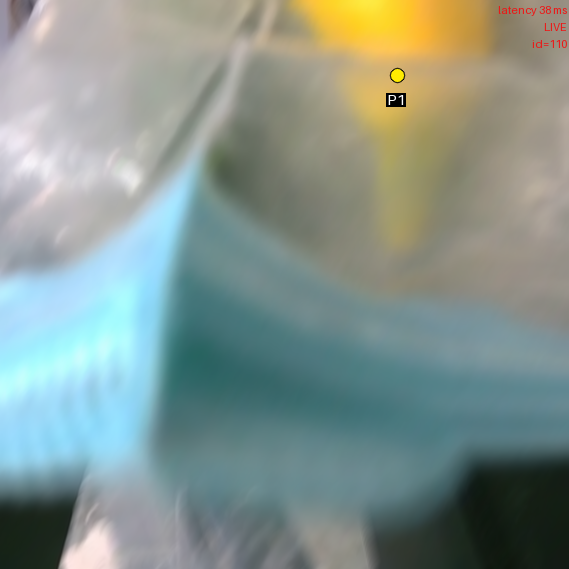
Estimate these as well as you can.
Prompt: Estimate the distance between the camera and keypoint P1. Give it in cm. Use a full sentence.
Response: The distance from the camera to keypoint P1 comes out to 12.0 cm.

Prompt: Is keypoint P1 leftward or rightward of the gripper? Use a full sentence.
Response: Relative to my fingers, keypoint P1 is on my right.

